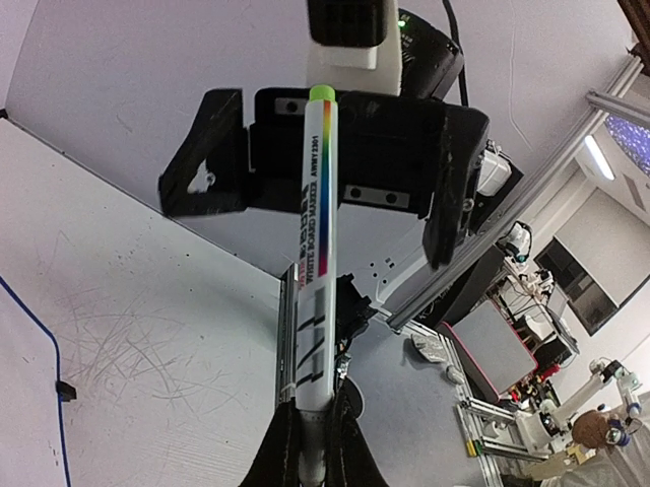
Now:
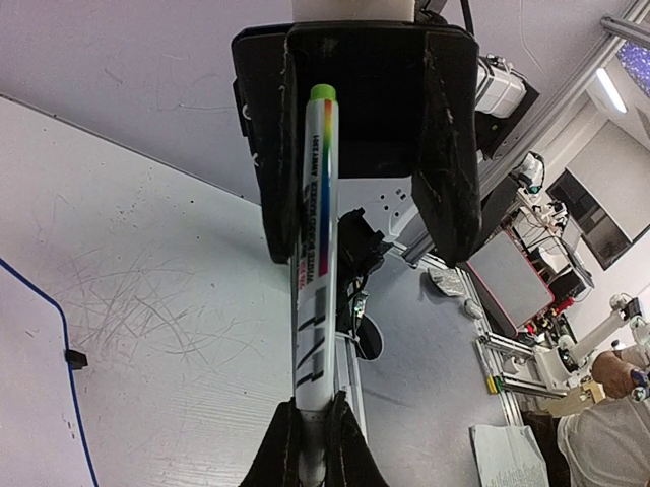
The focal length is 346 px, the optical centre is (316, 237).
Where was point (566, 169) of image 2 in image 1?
[554, 238]
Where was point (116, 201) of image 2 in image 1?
[115, 245]
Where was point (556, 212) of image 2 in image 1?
[542, 280]
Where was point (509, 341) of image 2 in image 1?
[490, 406]
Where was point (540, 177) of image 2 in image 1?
[527, 246]
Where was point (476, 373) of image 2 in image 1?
[456, 437]
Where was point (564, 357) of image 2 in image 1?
[545, 421]
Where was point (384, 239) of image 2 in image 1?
[370, 305]
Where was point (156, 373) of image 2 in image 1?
[142, 415]
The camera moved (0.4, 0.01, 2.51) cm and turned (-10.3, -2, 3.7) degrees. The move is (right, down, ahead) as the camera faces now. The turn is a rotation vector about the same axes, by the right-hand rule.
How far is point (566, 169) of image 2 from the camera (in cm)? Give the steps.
Match in image 1: (554, 238)
Lens distortion: too large to triangulate
Depth: about 414.6 cm
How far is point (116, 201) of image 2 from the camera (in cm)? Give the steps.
Match in image 1: (115, 245)
Lens distortion: too large to triangulate
Depth: about 47.6 cm
